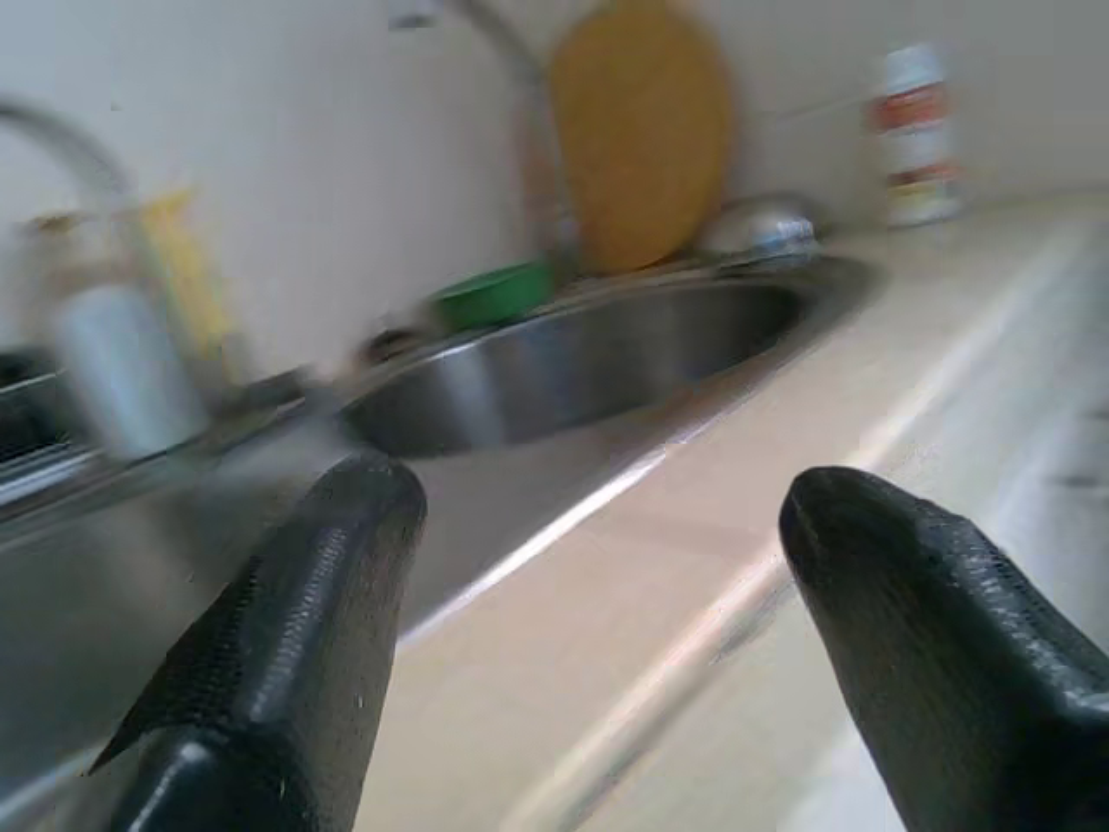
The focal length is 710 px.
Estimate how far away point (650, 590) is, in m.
0.192
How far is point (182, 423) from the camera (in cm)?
55.3
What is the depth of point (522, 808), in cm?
13.6
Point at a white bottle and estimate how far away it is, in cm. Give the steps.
Location: (910, 104)
Edges: (903, 48), (925, 220)
Size in the image = sqrt((925 - 903)^2 + (220 - 48)^2) = 173 px
Actual size ≈ 13.0 cm
Distance from the camera = focal length * actual size / size in the image = 710 * 13.0 / 173 = 53.4 cm
